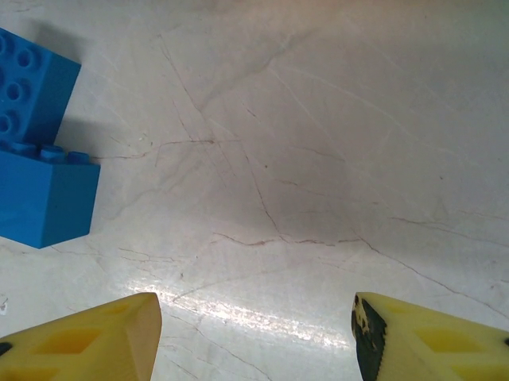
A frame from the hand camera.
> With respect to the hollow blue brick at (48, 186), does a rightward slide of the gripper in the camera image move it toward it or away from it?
away from it
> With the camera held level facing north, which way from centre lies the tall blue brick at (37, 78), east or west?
west
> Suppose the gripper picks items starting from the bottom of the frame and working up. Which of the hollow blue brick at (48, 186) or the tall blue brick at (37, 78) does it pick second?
the tall blue brick
